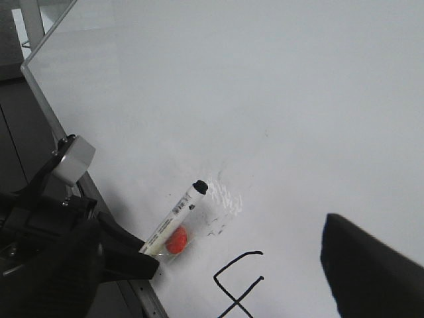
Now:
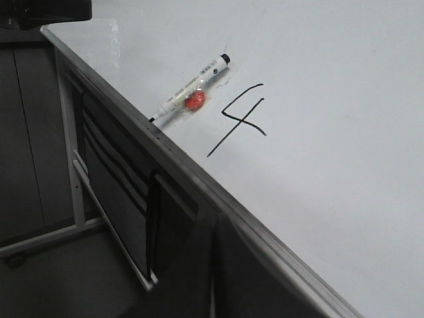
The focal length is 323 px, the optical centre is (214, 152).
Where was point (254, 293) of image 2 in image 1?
on the gripper
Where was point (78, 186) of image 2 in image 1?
hidden
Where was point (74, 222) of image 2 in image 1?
hidden
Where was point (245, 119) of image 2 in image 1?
[241, 302]
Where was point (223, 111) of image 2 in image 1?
[215, 277]
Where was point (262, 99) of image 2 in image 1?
[261, 278]
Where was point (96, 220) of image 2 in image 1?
hidden
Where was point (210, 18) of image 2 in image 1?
[203, 121]
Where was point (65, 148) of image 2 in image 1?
hidden
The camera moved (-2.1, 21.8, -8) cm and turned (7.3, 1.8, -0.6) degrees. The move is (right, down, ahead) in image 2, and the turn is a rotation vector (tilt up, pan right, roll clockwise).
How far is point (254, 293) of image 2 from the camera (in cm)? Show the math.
In image 1: it moves with the camera, so can't triangulate
Depth by eye ≈ 6.8 cm
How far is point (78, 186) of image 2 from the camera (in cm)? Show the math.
In image 1: hidden, so can't triangulate
Depth by eye ≈ 120.9 cm
